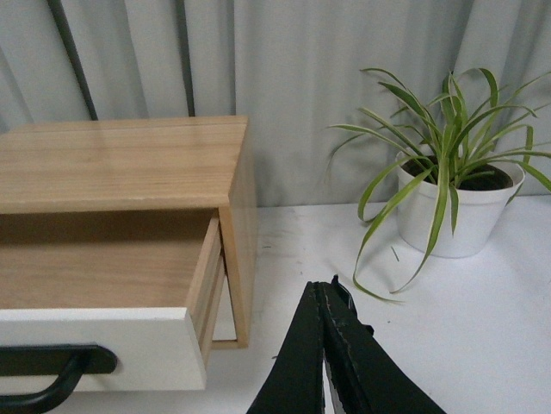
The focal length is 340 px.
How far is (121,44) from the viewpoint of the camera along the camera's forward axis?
516 millimetres

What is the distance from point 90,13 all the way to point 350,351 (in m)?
0.581

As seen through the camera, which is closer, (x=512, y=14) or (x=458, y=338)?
(x=458, y=338)

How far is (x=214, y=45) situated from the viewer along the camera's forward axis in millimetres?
509

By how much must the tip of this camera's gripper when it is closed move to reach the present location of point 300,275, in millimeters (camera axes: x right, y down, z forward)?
(30, 76, 426)

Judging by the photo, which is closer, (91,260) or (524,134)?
(91,260)

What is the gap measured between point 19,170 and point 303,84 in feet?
1.342

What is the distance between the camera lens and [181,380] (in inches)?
9.29

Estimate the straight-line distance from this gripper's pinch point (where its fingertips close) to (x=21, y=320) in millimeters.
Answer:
196

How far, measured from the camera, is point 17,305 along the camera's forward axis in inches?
12.20

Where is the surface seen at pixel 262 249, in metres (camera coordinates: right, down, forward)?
(-0.024, 0.066, 0.586)

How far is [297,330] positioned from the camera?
0.254 ft

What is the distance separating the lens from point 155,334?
0.685 feet

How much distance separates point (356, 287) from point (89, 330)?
373 millimetres

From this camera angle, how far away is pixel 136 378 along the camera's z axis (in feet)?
0.765

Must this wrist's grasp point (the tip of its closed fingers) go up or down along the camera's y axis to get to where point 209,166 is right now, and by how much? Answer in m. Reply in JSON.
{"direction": "up", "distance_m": 0.070}

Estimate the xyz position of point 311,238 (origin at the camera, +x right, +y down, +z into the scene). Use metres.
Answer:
(0.062, 0.048, 0.606)

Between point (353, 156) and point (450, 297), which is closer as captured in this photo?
point (450, 297)

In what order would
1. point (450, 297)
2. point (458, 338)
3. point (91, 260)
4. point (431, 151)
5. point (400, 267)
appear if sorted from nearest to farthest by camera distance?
point (91, 260), point (458, 338), point (450, 297), point (400, 267), point (431, 151)

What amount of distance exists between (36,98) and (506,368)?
0.750 metres

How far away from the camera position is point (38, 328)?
207 mm

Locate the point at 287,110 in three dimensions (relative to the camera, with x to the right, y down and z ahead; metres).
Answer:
(0.019, -0.171, 0.585)

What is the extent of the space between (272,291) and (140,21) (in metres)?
0.429

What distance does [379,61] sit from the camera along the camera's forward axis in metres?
0.541

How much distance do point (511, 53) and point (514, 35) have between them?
0.95 inches

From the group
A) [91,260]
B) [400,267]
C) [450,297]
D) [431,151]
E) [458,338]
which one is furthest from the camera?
[431,151]

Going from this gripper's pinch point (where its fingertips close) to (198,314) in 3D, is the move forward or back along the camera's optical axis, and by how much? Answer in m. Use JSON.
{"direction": "forward", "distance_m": 0.132}
